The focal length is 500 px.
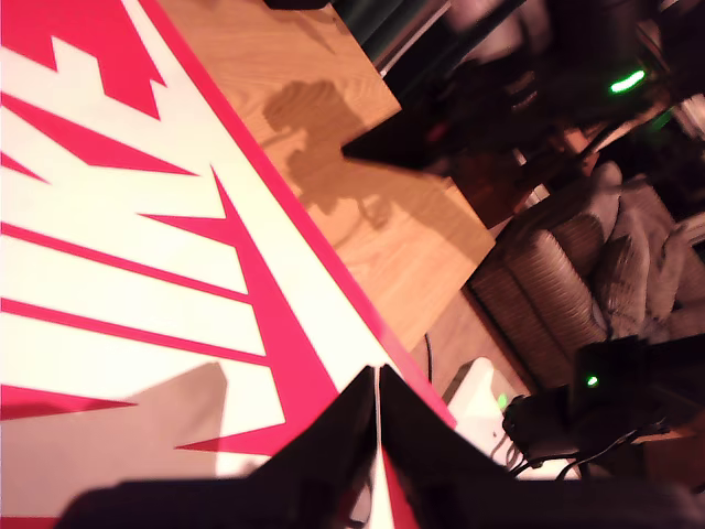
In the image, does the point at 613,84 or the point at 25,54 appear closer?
the point at 25,54

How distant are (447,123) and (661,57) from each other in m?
0.128

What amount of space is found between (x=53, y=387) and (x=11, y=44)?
157 mm

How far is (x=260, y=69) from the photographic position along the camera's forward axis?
1.694ft

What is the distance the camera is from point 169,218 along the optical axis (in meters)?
0.231

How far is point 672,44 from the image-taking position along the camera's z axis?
0.947 feet

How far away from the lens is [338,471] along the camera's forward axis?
81mm

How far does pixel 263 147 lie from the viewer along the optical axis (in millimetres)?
468

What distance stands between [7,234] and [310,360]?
136 millimetres

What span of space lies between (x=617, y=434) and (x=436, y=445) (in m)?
0.426

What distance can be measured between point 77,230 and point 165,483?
6.77 inches

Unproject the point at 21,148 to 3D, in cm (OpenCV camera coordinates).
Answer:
(-13.7, -5.1, 19.9)

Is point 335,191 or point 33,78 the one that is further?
point 335,191

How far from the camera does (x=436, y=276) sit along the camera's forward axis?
573 millimetres

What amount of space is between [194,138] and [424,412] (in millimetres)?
217

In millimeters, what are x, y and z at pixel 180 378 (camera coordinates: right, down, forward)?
(-74, 41, 199)

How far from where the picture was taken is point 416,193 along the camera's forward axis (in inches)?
24.58

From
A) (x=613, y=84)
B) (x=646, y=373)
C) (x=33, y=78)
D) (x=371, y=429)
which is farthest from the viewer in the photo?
(x=646, y=373)

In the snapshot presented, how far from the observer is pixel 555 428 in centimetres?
48.1

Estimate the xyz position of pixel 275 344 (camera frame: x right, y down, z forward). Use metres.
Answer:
(-0.043, 0.034, 0.241)

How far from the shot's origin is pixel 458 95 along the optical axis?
1.088 feet

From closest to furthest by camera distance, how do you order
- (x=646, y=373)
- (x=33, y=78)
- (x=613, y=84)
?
1. (x=33, y=78)
2. (x=613, y=84)
3. (x=646, y=373)

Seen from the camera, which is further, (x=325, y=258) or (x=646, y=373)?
(x=646, y=373)
